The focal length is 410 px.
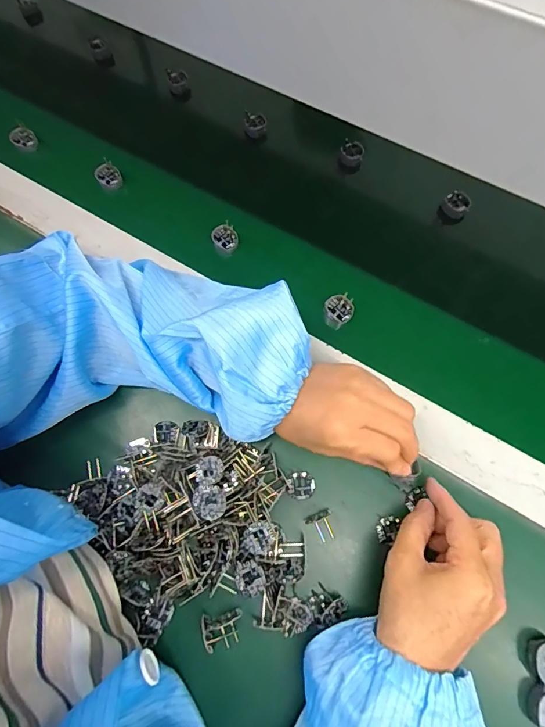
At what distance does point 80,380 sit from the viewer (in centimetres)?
33.5

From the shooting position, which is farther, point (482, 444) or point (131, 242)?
point (131, 242)

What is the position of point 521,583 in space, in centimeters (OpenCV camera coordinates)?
(20.5, 17.9, 35.9)

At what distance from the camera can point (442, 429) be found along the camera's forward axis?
38.2 cm

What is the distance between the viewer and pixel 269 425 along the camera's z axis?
32.4cm

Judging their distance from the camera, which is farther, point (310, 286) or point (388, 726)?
point (310, 286)

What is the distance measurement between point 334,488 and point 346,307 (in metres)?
0.172

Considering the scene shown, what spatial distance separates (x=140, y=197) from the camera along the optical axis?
1.544 ft

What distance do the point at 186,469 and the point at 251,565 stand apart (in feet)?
0.297

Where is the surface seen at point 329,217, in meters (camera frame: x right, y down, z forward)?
(0.110, -0.284, 0.767)

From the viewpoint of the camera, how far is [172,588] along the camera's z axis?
335 millimetres

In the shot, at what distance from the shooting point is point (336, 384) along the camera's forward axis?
32.5 cm

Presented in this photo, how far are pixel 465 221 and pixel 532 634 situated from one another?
589 millimetres

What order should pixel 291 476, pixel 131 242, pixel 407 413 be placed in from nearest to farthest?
pixel 407 413 → pixel 291 476 → pixel 131 242

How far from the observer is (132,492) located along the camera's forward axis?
1.166 feet

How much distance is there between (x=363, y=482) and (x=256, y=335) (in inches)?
6.43

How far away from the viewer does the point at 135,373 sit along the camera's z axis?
37.8 cm

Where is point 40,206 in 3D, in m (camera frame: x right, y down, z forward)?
(-0.258, -0.177, 0.441)

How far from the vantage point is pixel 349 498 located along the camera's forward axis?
14.35 inches

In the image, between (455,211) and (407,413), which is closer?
(407,413)

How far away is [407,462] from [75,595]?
257 mm

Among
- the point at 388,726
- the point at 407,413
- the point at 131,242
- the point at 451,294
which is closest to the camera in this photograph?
the point at 388,726

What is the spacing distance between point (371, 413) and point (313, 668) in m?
0.175
